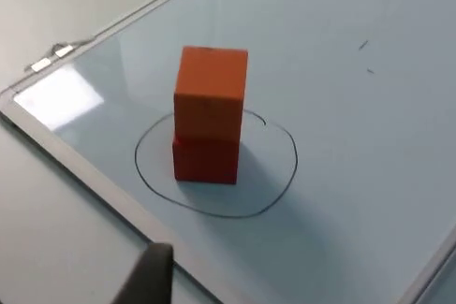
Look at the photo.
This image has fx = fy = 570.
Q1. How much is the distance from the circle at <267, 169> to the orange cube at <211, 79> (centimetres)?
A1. about 11.0 cm

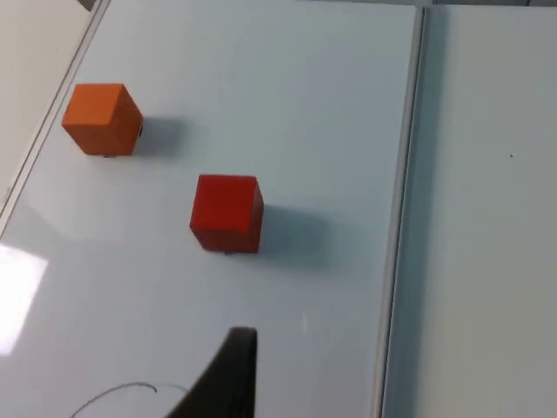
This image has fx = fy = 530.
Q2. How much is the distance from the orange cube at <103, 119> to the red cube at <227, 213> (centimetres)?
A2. about 16.3 cm

